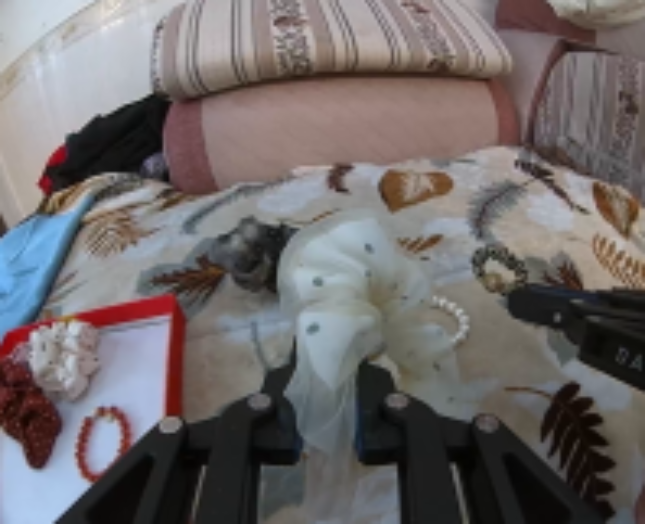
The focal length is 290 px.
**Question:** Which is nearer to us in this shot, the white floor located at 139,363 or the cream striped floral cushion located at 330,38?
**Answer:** the white floor

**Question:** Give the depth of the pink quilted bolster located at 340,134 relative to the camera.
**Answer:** 513 mm

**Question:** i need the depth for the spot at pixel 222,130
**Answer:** 479 mm

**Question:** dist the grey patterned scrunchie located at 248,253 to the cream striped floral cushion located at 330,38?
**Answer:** 421 mm

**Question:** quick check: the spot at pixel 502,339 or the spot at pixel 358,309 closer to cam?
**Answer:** the spot at pixel 358,309

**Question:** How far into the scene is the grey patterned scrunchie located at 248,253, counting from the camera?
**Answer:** 237 mm

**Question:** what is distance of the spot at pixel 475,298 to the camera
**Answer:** 240 mm

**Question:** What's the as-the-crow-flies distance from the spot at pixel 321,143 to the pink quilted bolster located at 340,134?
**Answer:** 40 mm

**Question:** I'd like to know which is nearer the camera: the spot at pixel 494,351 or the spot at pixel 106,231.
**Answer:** the spot at pixel 494,351

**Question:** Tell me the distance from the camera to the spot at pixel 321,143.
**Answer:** 516 mm

